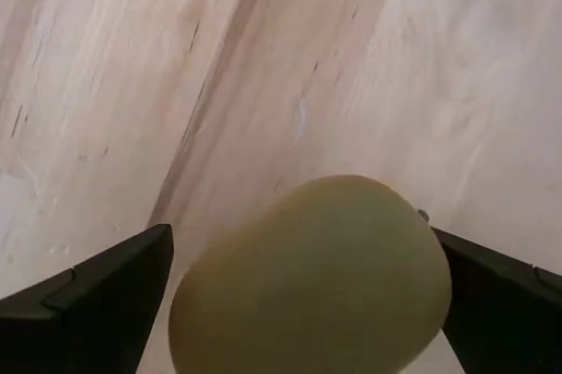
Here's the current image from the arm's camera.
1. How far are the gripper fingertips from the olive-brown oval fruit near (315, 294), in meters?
About 0.03 meters straight-line.
